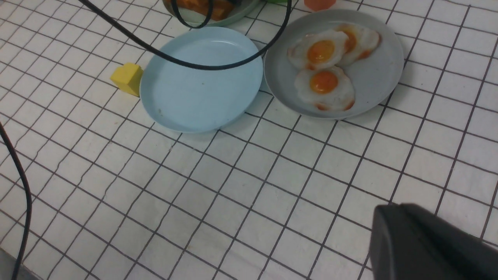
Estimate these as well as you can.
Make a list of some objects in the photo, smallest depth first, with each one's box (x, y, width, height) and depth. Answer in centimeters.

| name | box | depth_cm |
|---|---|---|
| gray plate | [264, 9, 140, 110] | 47.9 |
| fried egg | [295, 66, 60, 45] | 48.0 |
| orange food piece | [310, 70, 28, 24] | 48.3 |
| fried egg | [287, 30, 61, 40] | 49.2 |
| fried egg | [335, 24, 46, 42] | 50.0 |
| yellow cube | [110, 63, 33, 34] | 52.7 |
| light blue plate | [140, 27, 123, 106] | 53.2 |

